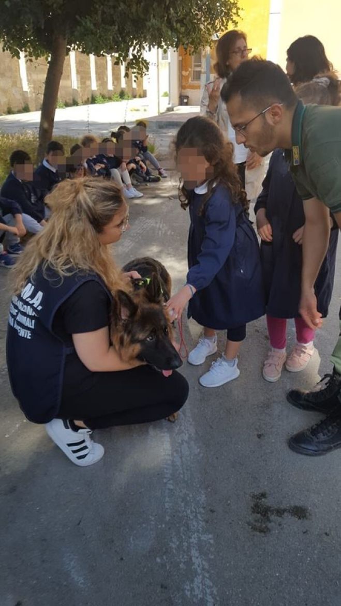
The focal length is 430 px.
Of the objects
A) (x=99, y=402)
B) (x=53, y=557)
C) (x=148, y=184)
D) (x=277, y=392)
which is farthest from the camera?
(x=148, y=184)

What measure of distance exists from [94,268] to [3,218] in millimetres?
3704

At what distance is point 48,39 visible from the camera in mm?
7613

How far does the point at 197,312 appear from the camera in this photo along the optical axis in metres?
3.08

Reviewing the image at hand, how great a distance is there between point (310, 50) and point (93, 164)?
5186mm

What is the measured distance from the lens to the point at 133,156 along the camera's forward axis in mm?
8734

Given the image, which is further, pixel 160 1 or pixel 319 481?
pixel 160 1

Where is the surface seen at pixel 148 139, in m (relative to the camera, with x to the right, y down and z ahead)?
(-0.63, -4.77, 12.65)

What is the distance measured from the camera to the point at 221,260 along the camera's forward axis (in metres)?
2.64

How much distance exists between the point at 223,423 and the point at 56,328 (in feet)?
4.28

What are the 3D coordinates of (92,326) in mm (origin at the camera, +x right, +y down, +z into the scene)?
(-367, 110, 2035)

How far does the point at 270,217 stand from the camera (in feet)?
9.66

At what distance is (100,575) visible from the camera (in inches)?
73.9

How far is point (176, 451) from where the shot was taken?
257 centimetres

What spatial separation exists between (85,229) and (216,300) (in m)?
1.15

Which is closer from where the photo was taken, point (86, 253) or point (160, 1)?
point (86, 253)

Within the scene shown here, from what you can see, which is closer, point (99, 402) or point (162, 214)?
point (99, 402)

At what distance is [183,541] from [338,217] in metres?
1.62

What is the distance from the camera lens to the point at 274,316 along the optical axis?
3045 millimetres

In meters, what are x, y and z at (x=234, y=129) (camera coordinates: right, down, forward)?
(0.31, -0.83, 2.07)

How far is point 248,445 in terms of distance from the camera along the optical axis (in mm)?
2600

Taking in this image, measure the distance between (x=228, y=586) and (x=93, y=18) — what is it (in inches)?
269

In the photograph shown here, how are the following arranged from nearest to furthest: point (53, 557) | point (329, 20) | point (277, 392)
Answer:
point (53, 557) → point (277, 392) → point (329, 20)
